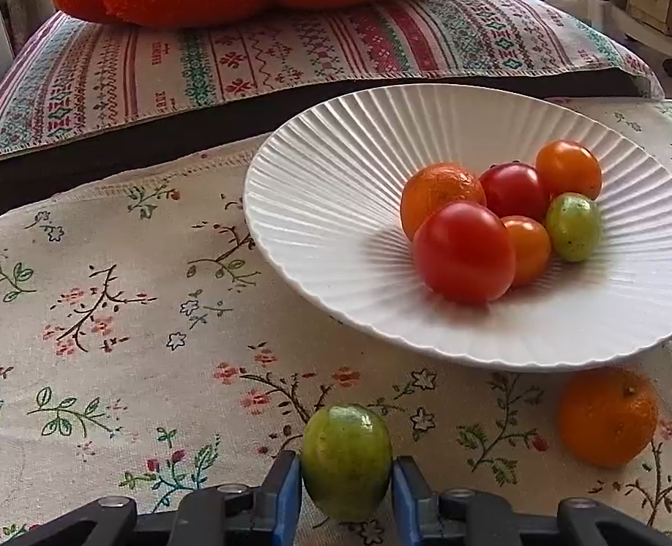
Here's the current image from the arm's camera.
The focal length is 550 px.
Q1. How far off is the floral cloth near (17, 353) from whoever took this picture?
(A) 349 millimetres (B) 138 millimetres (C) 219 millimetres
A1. (C)

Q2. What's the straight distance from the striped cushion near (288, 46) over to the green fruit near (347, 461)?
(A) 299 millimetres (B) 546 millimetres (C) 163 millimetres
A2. (A)

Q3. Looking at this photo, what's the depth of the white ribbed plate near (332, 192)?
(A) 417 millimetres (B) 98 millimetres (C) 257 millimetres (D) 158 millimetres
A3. (C)

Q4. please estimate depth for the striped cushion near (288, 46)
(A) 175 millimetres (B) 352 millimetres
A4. (B)

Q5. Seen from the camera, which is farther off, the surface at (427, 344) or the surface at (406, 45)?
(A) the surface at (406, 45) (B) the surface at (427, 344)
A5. (A)

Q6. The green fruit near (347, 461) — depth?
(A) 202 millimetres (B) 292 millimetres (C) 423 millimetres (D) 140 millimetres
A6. (D)

